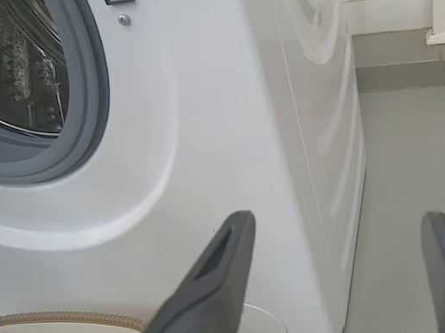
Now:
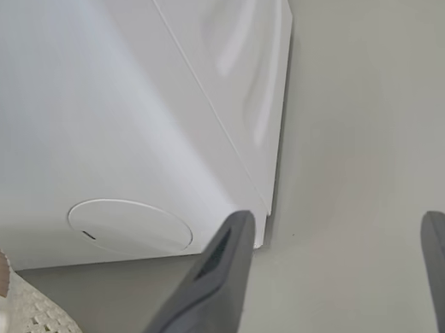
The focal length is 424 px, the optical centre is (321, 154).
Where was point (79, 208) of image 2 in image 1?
hidden
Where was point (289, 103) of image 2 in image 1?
[360, 233]
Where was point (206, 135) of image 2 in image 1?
[320, 263]
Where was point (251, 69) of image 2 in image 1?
[343, 209]
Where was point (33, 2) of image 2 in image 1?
[257, 179]
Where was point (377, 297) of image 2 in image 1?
out of view
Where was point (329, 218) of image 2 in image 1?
out of view
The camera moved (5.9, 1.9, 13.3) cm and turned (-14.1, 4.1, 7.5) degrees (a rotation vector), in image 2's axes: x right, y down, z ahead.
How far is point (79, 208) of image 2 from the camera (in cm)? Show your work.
In image 1: hidden, so can't triangulate
Depth by eye ~ 35.1 cm
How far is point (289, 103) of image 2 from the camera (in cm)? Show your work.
In image 1: (360, 233)
Lens distortion: small
Corrected for the turn = (360, 233) rotated by (14.1, -4.1, -7.5) degrees = (332, 124)
Parallax in x = 332 - 289 = 43 px
Pixels from centre = 332 - 321 = 11 px
Depth = (focal length * move right - pixels from centre * move ahead) / parallax = (424 * 5.9 - 11 * 13.3) / 43 = (2501.6 - 146.3) / 43 = 2355.3 / 43 = 54.8 cm
